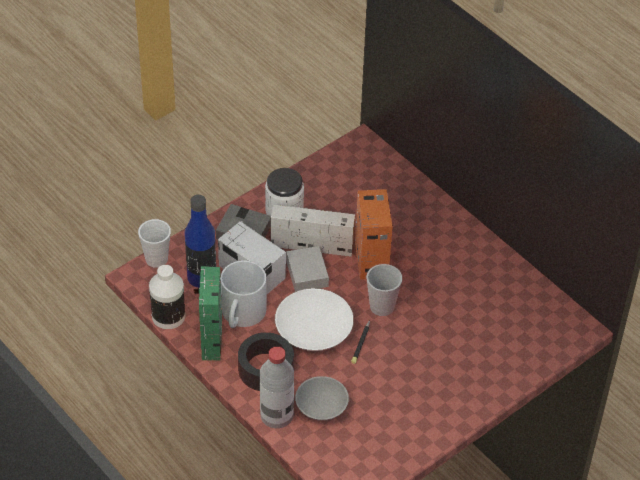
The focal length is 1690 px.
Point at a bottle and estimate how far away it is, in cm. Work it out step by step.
Location: (199, 241)
Endpoints: (185, 241), (214, 241)
Apparent size = 214 − 185 = 29 px
Physical size ≈ 5.7 cm
Depth = focal length × physical size / apparent size = 1690 × 5.7 / 29 = 332.2 cm
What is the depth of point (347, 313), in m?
3.358
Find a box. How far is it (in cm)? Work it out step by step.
Location: (312, 229)
Endpoints: (271, 225), (353, 235)
Apparent size = √((353 − 271)² + (235 − 225)²) = 83 px
Physical size ≈ 16.9 cm
Depth = focal length × physical size / apparent size = 1690 × 16.9 / 83 = 344.1 cm
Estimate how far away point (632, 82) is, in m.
4.932
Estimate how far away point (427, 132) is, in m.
3.557
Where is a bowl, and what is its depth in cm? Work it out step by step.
Location: (314, 319)
Endpoints: (275, 320), (352, 320)
Apparent size = 352 − 275 = 77 px
Physical size ≈ 15.2 cm
Depth = focal length × physical size / apparent size = 1690 × 15.2 / 77 = 333.6 cm
